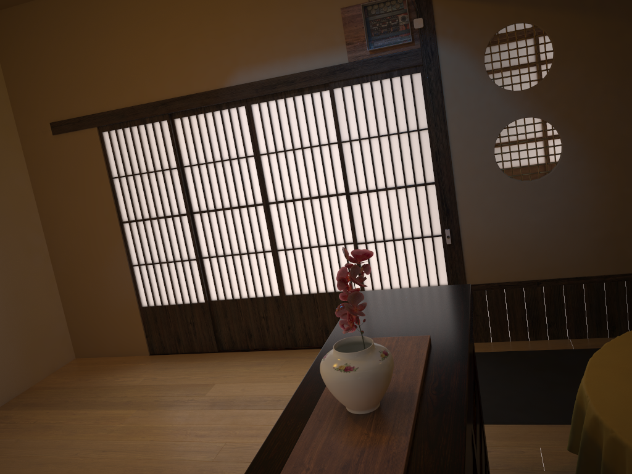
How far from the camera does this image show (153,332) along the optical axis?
4756 mm

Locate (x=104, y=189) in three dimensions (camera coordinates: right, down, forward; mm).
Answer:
(-1766, -267, 4569)

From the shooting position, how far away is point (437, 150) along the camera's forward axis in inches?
148

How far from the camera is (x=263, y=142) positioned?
6344 mm

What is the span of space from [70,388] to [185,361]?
0.91m

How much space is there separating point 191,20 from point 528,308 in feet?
10.5

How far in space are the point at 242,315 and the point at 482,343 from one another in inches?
74.5

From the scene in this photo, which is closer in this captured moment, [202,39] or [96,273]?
[202,39]

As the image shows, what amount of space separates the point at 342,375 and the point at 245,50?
3.17m

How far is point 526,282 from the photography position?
3.77 meters

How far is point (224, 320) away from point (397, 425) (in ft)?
11.2

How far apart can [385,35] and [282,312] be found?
2238 mm

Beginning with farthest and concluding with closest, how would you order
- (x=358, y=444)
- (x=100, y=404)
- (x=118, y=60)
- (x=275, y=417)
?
(x=118, y=60), (x=100, y=404), (x=275, y=417), (x=358, y=444)

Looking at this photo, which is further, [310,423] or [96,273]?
[96,273]

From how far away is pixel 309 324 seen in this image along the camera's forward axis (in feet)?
14.3

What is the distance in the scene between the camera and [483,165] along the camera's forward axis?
12.1 feet

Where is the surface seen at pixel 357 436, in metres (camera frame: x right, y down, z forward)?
(0.10, 0.50, 1.28)

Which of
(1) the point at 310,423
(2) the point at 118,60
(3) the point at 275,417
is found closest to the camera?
(1) the point at 310,423

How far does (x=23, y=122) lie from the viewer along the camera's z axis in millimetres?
4653

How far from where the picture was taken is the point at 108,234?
183 inches

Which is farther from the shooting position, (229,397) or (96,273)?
(96,273)

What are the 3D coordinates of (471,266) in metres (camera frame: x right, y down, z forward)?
(1.10, 0.32, 3.86)

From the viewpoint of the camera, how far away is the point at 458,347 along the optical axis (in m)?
1.70
